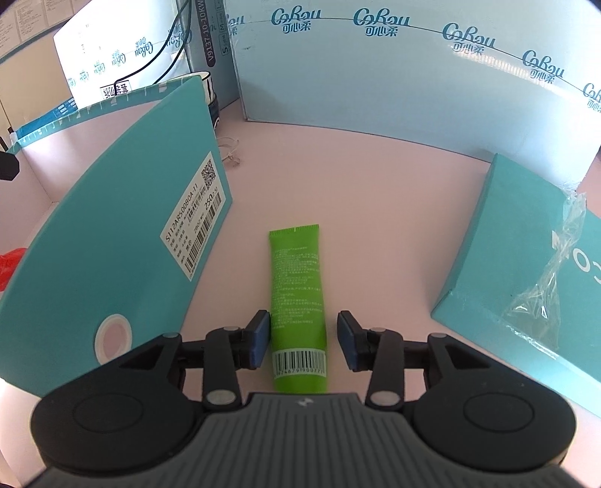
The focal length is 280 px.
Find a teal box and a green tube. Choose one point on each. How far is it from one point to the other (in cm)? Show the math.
Teal box: pixel (506, 251), depth ~ 15.2 cm
Green tube: pixel (297, 298), depth ~ 14.3 cm
Gap across the image ~ 14.1 cm
Depth gap = 15.2 - 14.3 = 0.9 cm
Straight-line distance = sqrt(gap across the image**2 + depth gap**2) = sqrt(14.1**2 + 0.9**2) = 14.1 cm
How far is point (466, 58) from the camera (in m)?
0.188
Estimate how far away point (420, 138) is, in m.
0.282
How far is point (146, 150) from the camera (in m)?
0.116
